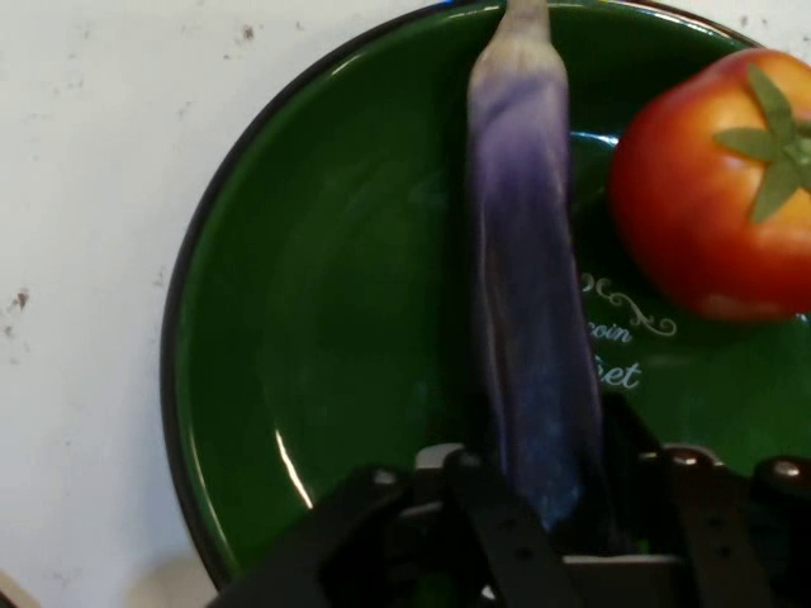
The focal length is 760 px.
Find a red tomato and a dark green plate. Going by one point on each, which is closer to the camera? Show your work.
Red tomato: at (708, 189), depth ≈ 19.6 cm
Dark green plate: at (317, 331), depth ≈ 22.8 cm
Depths: 19.6 < 22.8
Closer: red tomato
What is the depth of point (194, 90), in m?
0.26
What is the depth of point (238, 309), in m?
0.22
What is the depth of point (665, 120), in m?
0.21
